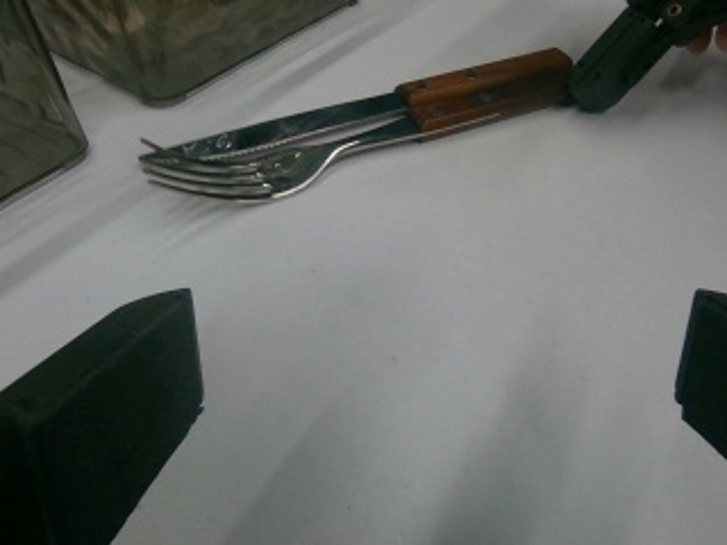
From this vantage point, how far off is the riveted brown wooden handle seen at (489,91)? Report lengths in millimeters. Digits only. 217
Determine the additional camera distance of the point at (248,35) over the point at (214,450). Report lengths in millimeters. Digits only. 98
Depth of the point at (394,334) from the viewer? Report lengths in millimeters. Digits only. 151
